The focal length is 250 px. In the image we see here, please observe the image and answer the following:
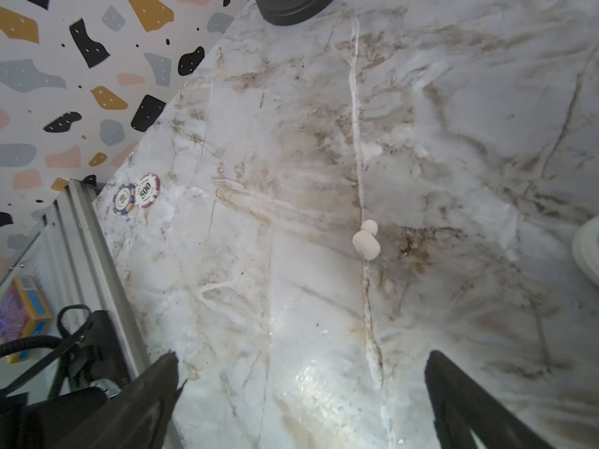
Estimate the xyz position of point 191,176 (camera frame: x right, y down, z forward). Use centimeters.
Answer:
(-12.1, -5.0, 28.4)

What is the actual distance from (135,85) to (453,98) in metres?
0.398

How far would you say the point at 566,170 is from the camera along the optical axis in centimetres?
15.3

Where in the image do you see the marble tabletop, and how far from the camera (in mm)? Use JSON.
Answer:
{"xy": [298, 311], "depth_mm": 202}

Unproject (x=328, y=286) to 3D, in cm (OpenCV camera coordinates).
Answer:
(2.3, 4.5, 19.6)

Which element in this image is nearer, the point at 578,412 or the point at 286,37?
the point at 578,412

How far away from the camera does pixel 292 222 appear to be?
8.70 inches

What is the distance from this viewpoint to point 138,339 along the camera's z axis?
26.3 centimetres

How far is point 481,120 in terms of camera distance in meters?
0.178

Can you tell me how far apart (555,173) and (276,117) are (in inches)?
8.64

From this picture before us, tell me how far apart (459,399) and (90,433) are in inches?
3.93

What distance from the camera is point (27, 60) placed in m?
0.282

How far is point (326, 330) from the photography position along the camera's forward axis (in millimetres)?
190

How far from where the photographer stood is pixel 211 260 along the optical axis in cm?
24.7

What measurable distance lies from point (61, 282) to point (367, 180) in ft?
1.327

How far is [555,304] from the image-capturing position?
0.468ft

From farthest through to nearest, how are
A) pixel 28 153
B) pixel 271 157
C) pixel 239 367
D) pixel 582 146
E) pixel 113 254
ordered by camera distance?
pixel 28 153, pixel 113 254, pixel 271 157, pixel 239 367, pixel 582 146

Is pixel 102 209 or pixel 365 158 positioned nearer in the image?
pixel 365 158
